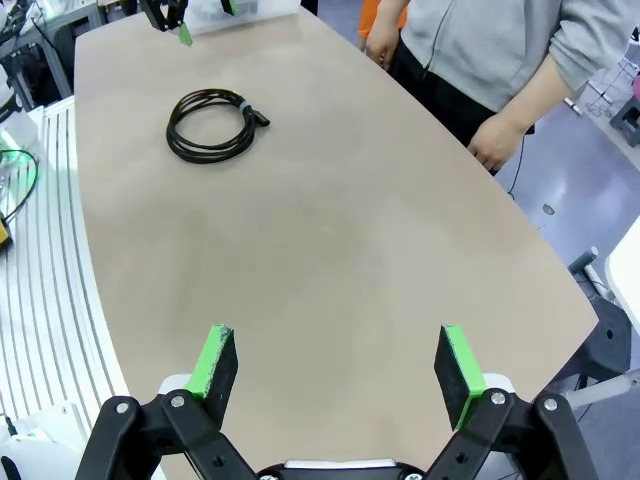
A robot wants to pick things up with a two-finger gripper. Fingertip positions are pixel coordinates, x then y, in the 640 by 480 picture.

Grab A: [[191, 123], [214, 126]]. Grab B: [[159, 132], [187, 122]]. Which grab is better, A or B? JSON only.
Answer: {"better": "B", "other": "misses"}

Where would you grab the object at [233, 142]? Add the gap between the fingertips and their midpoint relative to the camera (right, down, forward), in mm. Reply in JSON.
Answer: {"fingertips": [[161, 137], [183, 132]], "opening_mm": 37, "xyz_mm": [-236, -177, 517]}

